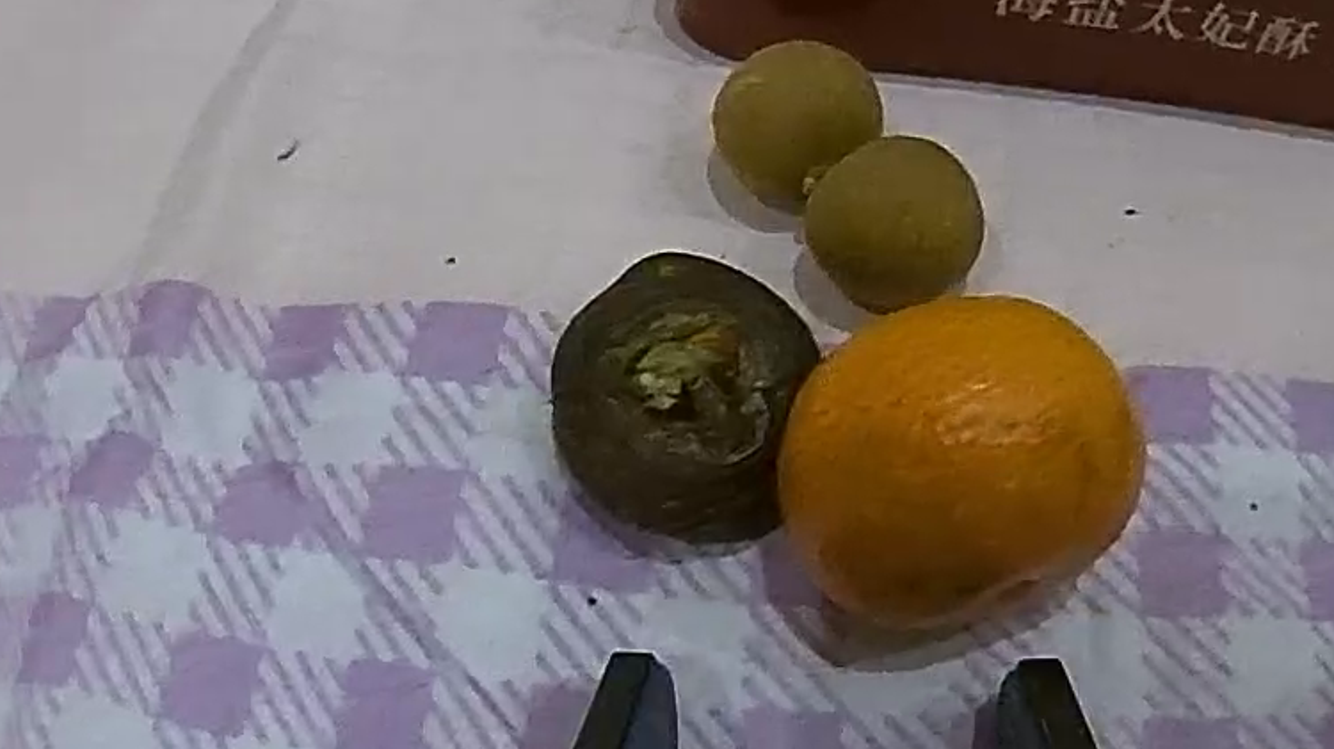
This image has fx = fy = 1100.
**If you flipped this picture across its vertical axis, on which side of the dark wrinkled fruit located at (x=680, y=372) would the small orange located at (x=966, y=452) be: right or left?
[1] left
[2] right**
1

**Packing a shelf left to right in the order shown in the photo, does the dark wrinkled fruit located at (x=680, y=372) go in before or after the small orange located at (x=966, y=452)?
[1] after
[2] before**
2

